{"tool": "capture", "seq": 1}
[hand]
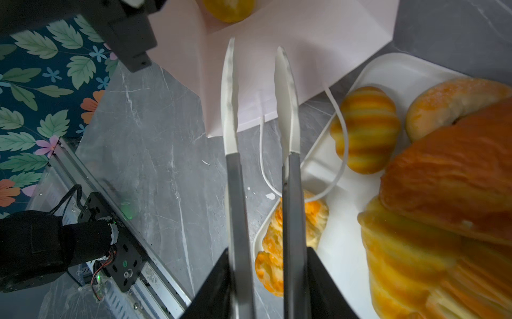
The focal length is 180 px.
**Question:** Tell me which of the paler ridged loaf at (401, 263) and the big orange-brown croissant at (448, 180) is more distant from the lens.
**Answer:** The paler ridged loaf, by depth.

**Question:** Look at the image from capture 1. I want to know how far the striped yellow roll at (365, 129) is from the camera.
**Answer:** Estimated at 17.7 cm.

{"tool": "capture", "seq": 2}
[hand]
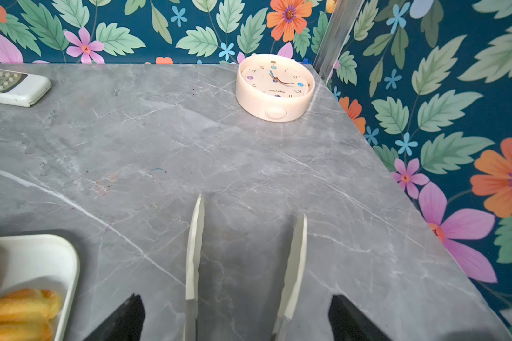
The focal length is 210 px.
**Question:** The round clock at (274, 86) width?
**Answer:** Around 11.5 cm across.

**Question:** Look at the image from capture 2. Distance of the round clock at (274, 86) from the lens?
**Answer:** Close to 33.3 cm.

